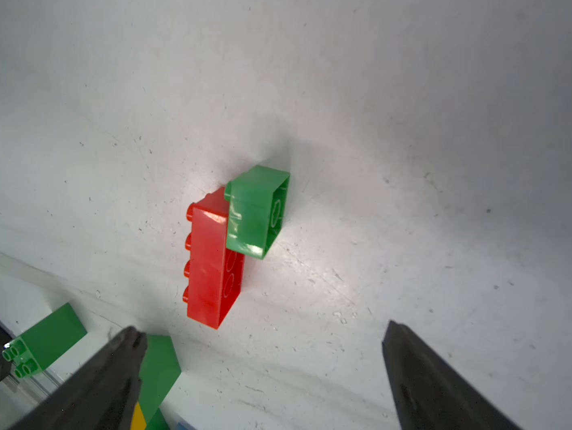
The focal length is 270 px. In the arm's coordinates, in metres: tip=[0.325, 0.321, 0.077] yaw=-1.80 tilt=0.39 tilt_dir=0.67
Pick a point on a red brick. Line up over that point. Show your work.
Red brick: at (210, 263)
Going straight down, the gripper lands at: (299, 258)
Error right in the picture ≈ -0.040 m
Error up in the picture ≈ 0.004 m
Picture right, in the arm's axes = (cos(yaw), sin(yaw)) = (cos(-1.80), sin(-1.80)) = (-0.227, -0.974)
Picture up, in the arm's axes = (-sin(yaw), cos(yaw)) = (0.974, -0.227)
Move = error right × picture right + error up × picture up = -0.040 × (-0.227, -0.974) + 0.004 × (0.974, -0.227) = (0.013, 0.038) m
New position = tip + move = (0.325, 0.321) + (0.013, 0.038) = (0.338, 0.359) m
Distance to move = √(0.013² + 0.038²) = 0.040 m
Lined up before moving (within 0.02 m)? 0.040 ≥ 0.02, so no
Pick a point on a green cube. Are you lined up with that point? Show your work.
Green cube: at (257, 213)
Going straight down, the gripper lands at: (299, 258)
Error right in the picture ≈ -0.014 m
Error up in the picture ≈ 0.033 m
Picture right, in the arm's axes = (cos(yaw), sin(yaw)) = (cos(-1.80), sin(-1.80)) = (-0.227, -0.974)
Picture up, in the arm's axes = (-sin(yaw), cos(yaw)) = (0.974, -0.227)
Move = error right × picture right + error up × picture up = -0.014 × (-0.227, -0.974) + 0.033 × (0.974, -0.227) = (0.035, 0.006) m
New position = tip + move = (0.325, 0.321) + (0.035, 0.006) = (0.360, 0.327) m
Distance to move = √(0.035² + 0.006²) = 0.036 m
Lined up (within 0.02 m)? 0.036 ≥ 0.02, so no
